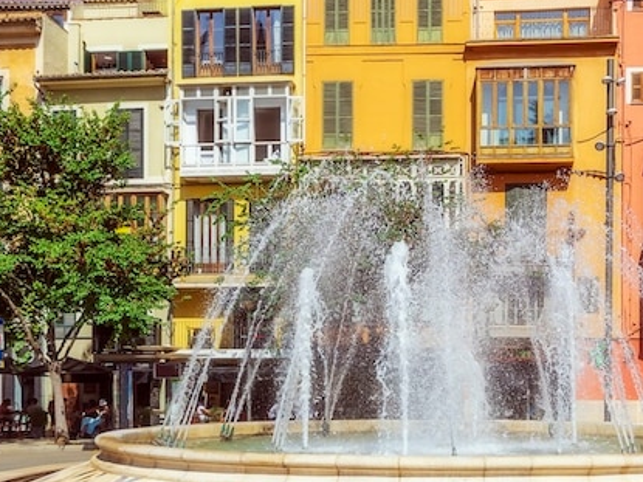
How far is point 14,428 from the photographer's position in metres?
31.4

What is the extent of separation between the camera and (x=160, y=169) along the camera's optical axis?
128 feet

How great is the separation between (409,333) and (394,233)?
171 inches

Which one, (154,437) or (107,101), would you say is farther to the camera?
(107,101)

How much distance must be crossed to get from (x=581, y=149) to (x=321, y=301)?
12202 millimetres

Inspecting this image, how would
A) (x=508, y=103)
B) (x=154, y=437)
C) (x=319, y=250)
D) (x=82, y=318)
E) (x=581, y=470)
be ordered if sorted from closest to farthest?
(x=581, y=470), (x=154, y=437), (x=82, y=318), (x=319, y=250), (x=508, y=103)

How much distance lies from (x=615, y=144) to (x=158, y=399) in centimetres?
1921

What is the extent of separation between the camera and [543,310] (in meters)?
37.1

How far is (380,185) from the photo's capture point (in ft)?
104

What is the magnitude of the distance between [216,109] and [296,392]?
12855 mm

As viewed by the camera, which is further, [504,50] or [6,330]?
[504,50]

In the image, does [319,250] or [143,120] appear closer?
[319,250]

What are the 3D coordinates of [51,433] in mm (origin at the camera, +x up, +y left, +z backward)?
(-6100, 8566, -31828)

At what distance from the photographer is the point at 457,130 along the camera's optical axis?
38466mm

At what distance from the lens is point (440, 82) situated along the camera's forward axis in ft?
127

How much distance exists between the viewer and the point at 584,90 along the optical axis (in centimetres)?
3836

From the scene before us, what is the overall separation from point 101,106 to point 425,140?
12.6 meters

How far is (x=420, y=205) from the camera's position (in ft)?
103

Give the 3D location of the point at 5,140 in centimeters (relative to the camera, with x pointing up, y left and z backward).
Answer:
(280, 883, -2855)

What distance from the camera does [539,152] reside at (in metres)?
37.4

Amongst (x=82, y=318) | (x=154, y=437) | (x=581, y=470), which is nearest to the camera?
(x=581, y=470)

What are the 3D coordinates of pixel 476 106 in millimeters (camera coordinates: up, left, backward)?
(4921, -5689, -38105)

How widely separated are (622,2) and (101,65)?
2071 centimetres
